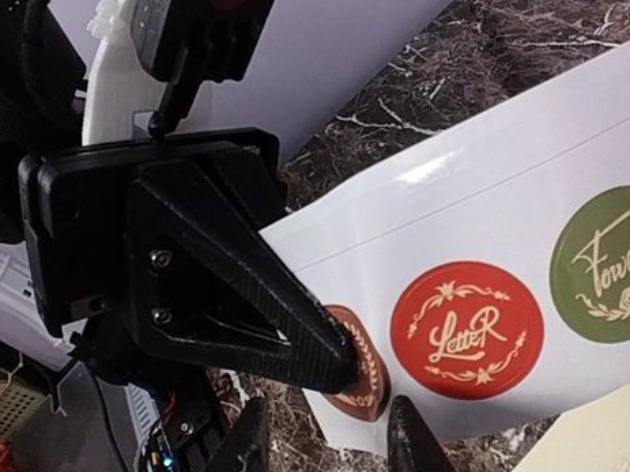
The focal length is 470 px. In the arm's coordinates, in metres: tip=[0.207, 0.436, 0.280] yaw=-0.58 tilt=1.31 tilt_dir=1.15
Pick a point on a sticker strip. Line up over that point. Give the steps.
Sticker strip: at (517, 166)
Going straight down, the gripper lands at: (369, 436)
Offset right in the image ≈ 0.054 m
Offset up in the image ≈ 0.031 m
Image right, in the arm's axes = (cos(yaw), sin(yaw)) = (cos(-0.58), sin(-0.58)) = (0.836, -0.548)
Image up, in the arm's axes = (-sin(yaw), cos(yaw)) = (0.548, 0.836)
Move = offset right · image right + offset up · image up = 0.054 · (0.836, -0.548) + 0.031 · (0.548, 0.836) = (0.062, -0.004) m
New position = tip + move = (0.207, 0.436) + (0.062, -0.004) = (0.269, 0.432) m
Length of the move = √(0.062² + (-0.004)²) = 0.062 m
Lined up before moving (within 0.02 m)? 0.062 ≥ 0.02, so no
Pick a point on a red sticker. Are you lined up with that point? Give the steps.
Red sticker: at (467, 329)
Going straight down, the gripper lands at: (369, 436)
Offset right in the image ≈ 0.033 m
Offset up in the image ≈ 0.012 m
Image right, in the arm's axes = (cos(yaw), sin(yaw)) = (cos(-0.58), sin(-0.58)) = (0.836, -0.548)
Image up, in the arm's axes = (-sin(yaw), cos(yaw)) = (0.548, 0.836)
Move = offset right · image right + offset up · image up = 0.033 · (0.836, -0.548) + 0.012 · (0.548, 0.836) = (0.034, -0.008) m
New position = tip + move = (0.207, 0.436) + (0.034, -0.008) = (0.241, 0.428) m
Length of the move = √(0.034² + (-0.008)²) = 0.035 m
Lined up (within 0.02 m)? 0.035 ≥ 0.02, so no
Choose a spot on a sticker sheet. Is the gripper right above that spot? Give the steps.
Sticker sheet: at (517, 219)
Going straight down, the gripper lands at: (369, 436)
Offset right in the image ≈ 0.050 m
Offset up in the image ≈ 0.023 m
Image right, in the arm's axes = (cos(yaw), sin(yaw)) = (cos(-0.58), sin(-0.58)) = (0.836, -0.548)
Image up, in the arm's axes = (-sin(yaw), cos(yaw)) = (0.548, 0.836)
Move = offset right · image right + offset up · image up = 0.050 · (0.836, -0.548) + 0.023 · (0.548, 0.836) = (0.054, -0.008) m
New position = tip + move = (0.207, 0.436) + (0.054, -0.008) = (0.261, 0.428) m
Length of the move = √(0.054² + (-0.008)²) = 0.055 m
Lined up (within 0.02 m)? 0.055 ≥ 0.02, so no
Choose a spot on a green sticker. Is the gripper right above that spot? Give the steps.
Green sticker: at (619, 256)
Going straight down, the gripper lands at: (369, 436)
Offset right in the image ≈ 0.067 m
Offset up in the image ≈ 0.014 m
Image right, in the arm's axes = (cos(yaw), sin(yaw)) = (cos(-0.58), sin(-0.58)) = (0.836, -0.548)
Image up, in the arm's axes = (-sin(yaw), cos(yaw)) = (0.548, 0.836)
Move = offset right · image right + offset up · image up = 0.067 · (0.836, -0.548) + 0.014 · (0.548, 0.836) = (0.064, -0.025) m
New position = tip + move = (0.207, 0.436) + (0.064, -0.025) = (0.271, 0.411) m
Length of the move = √(0.064² + (-0.025)²) = 0.069 m
Lined up (within 0.02 m)? 0.069 ≥ 0.02, so no
